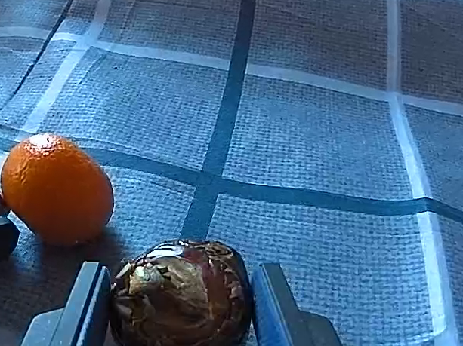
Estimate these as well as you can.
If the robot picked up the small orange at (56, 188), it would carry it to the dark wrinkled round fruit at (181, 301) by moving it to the right in the frame.
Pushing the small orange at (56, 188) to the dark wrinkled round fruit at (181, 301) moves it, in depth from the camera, closer
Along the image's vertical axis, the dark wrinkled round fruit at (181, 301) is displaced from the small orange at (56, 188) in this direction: down.
